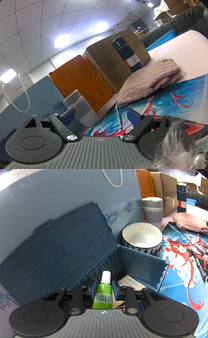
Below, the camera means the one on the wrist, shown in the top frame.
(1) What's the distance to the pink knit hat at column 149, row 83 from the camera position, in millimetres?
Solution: approx. 242 mm
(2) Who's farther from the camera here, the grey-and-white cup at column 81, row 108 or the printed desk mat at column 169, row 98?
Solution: the grey-and-white cup
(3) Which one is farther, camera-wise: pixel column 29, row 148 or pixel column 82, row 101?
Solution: pixel column 82, row 101
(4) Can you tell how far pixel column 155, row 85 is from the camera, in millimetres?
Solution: approx. 238 mm
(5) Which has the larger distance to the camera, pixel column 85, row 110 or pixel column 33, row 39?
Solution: pixel column 33, row 39
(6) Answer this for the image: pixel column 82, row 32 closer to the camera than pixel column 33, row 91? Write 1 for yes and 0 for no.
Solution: 0
